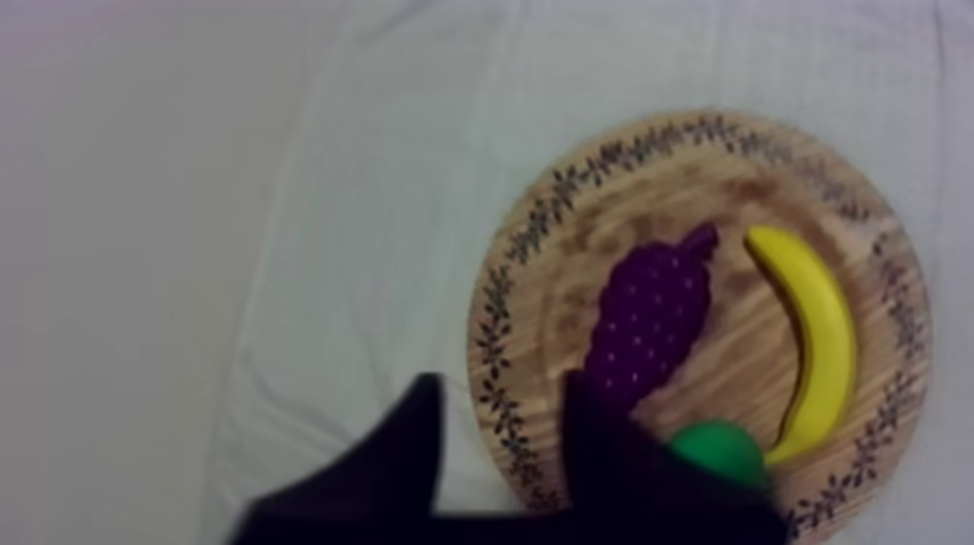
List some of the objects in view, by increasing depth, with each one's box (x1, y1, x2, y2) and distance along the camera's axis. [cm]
yellow toy banana: [746, 226, 857, 465]; 28.7 cm
purple toy grape bunch: [586, 223, 719, 412]; 32.0 cm
round wooden plate: [468, 110, 931, 544]; 40.0 cm
white cloth: [203, 0, 974, 544]; 47.5 cm

